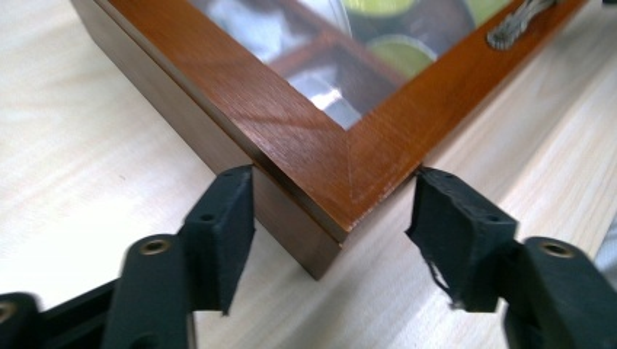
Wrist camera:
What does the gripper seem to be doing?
It seems to be reaching for the corner of a wooden box, perhaps to open or move it.

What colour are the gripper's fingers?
Black

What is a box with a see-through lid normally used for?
It is used to store small items while letting you see what is inside.

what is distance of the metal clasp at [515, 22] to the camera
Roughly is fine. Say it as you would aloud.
One hundred fifteen millimetres.

